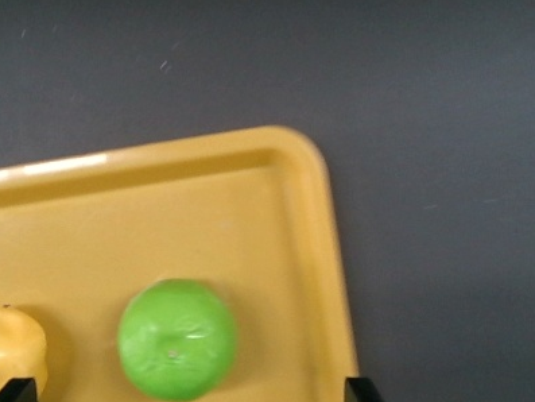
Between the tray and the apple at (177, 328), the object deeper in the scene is the tray.
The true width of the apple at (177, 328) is 7 centimetres.
